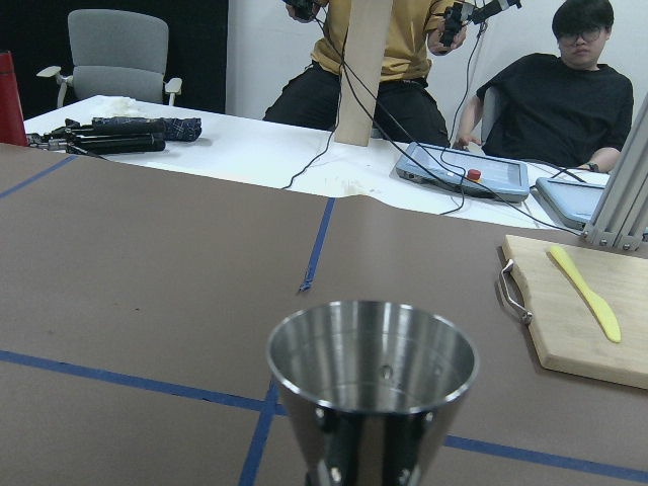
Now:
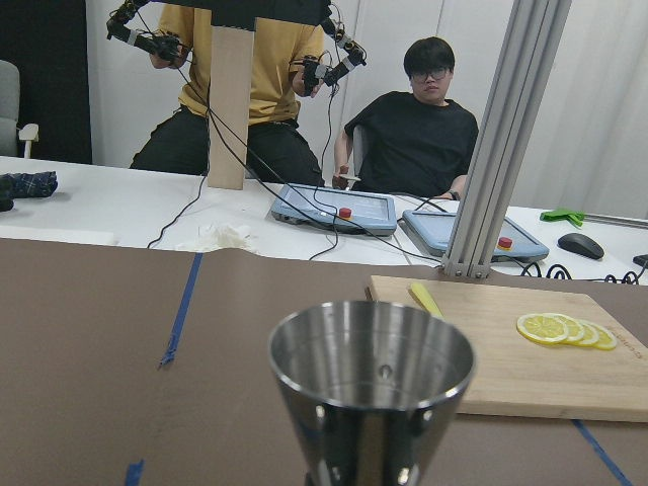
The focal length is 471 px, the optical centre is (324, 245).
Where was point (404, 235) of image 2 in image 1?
[536, 203]
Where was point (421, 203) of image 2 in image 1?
[557, 171]
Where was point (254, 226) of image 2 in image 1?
[378, 181]
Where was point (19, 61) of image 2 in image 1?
[169, 18]
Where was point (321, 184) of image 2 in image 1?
[448, 146]
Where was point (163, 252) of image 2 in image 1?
[299, 194]
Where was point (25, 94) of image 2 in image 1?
[172, 50]
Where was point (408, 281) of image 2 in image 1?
[547, 245]
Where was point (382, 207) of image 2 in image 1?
[513, 172]
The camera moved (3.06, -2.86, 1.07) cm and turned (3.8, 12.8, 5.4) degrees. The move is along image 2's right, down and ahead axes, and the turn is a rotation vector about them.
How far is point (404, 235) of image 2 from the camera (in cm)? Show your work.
In image 1: (536, 203)
Lens distortion: small
Without the rotation = (536, 203) rotated by (-3.8, -12.8, -5.4) degrees = (416, 223)
Disparity in x = 416 - 404 = 12 px
Pixels from centre = 416 - 324 = 92 px
Depth = (focal length * move right - pixels from centre * move ahead) / disparity = (471 * 3.06 - 92 * 1.07) / 12 = (1441.26 - 98.44) / 12 = 1342.82 / 12 = 111.9 cm
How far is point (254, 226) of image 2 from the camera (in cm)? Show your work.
In image 1: (378, 181)
Lens distortion: small
Without the rotation = (378, 181) rotated by (-3.8, -12.8, -5.4) degrees = (268, 213)
Disparity in x = 268 - 254 = 14 px
Pixels from centre = 268 - 324 = -56 px
Depth = (focal length * move right - pixels from centre * move ahead) / disparity = (471 * 3.06 - (-56) * 1.07) / 14 = (1441.26 - (-59.92)) / 14 = 1501.18 / 14 = 107.2 cm
